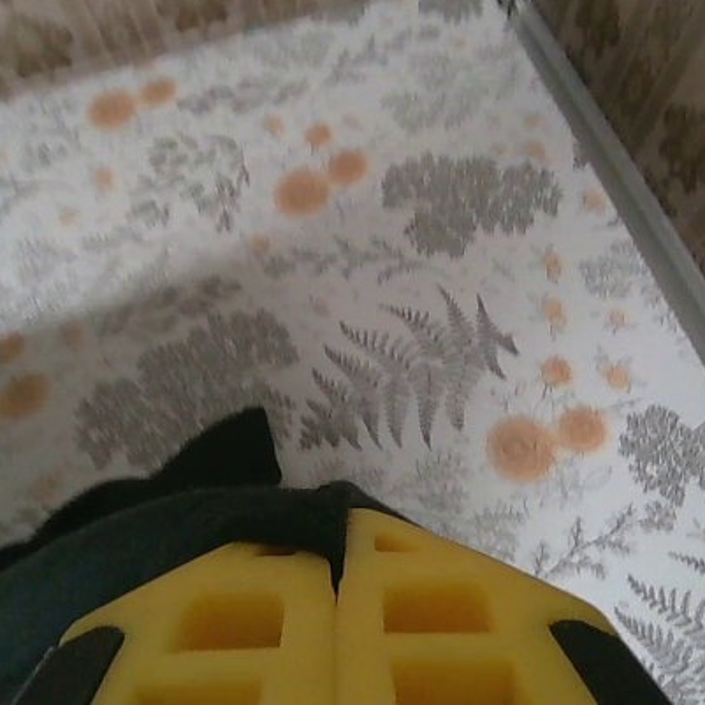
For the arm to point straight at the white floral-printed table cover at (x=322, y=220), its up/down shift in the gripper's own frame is 0.101 meters down.
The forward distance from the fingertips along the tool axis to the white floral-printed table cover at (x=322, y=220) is 0.408 meters.
